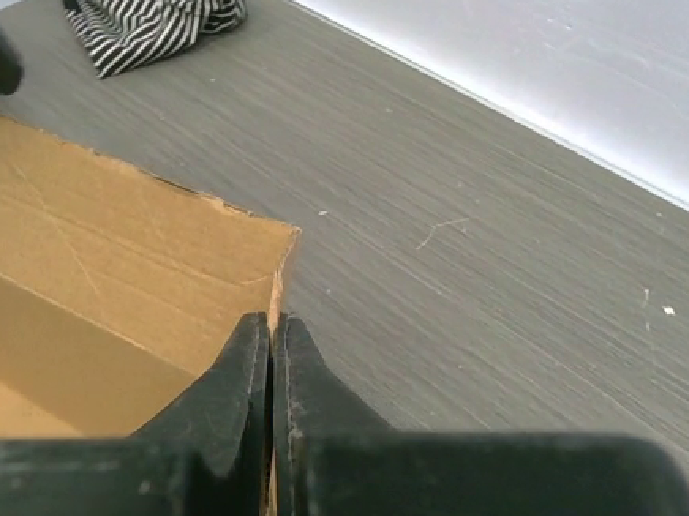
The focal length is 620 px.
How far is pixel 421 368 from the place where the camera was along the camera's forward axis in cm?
42.2

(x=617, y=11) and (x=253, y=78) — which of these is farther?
(x=253, y=78)

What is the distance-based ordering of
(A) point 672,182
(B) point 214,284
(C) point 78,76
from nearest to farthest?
1. (B) point 214,284
2. (A) point 672,182
3. (C) point 78,76

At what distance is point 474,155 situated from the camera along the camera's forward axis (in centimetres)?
55.7

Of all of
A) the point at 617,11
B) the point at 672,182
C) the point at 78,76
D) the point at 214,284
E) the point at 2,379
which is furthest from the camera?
the point at 78,76

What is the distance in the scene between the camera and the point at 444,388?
1.356 feet

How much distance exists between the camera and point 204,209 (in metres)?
0.181

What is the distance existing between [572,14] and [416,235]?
0.747 feet

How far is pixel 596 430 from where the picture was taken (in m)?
0.406

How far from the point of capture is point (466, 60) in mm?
618

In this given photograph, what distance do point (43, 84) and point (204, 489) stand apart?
632mm

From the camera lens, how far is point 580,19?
0.526 meters

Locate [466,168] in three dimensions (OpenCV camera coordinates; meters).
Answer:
(0.104, -0.077, 0.546)

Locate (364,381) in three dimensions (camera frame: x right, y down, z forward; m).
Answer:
(0.012, 0.081, 0.412)

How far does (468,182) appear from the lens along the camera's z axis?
0.535m

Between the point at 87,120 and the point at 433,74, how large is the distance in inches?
13.30

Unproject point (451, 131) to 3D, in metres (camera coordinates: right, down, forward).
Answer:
(0.096, -0.115, 0.575)

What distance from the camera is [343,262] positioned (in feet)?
1.546

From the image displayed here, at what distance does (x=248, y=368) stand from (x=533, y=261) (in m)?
0.414

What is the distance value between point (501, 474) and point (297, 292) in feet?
1.374

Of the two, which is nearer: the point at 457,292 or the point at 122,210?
the point at 122,210

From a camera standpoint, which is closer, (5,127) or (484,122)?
(5,127)

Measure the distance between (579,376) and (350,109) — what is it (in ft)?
1.003
